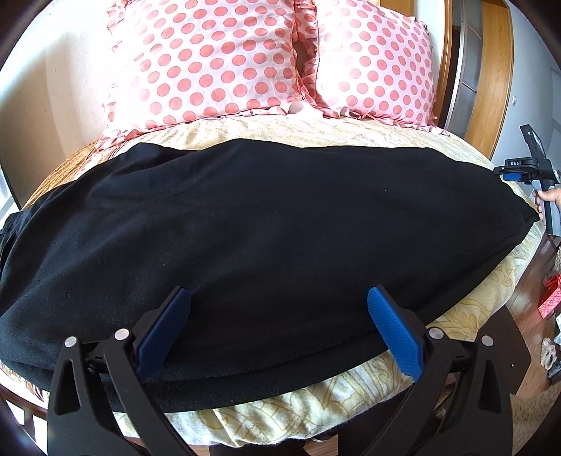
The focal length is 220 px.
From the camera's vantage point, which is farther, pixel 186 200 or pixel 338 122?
pixel 338 122

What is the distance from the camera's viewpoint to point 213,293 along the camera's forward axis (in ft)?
0.369

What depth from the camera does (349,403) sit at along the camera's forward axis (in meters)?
0.074

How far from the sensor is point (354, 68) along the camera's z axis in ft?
1.217

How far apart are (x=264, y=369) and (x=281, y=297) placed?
4.1 cm

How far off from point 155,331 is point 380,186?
208 mm

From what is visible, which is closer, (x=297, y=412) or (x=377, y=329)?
(x=297, y=412)

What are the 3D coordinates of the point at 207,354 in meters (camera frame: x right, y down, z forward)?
(-0.034, 0.060, 0.086)

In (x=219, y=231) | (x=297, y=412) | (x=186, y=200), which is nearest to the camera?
(x=297, y=412)

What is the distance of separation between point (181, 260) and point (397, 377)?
0.144 meters

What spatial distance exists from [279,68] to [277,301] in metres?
0.457

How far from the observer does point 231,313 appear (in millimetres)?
104

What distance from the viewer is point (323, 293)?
0.374 ft

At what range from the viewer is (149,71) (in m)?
0.287

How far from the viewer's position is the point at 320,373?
82 mm

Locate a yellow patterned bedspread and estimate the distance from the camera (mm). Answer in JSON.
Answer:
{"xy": [281, 410], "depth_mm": 72}

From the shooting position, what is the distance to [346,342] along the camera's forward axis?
94 millimetres

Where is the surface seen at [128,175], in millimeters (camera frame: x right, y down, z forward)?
(-156, -55, 178)
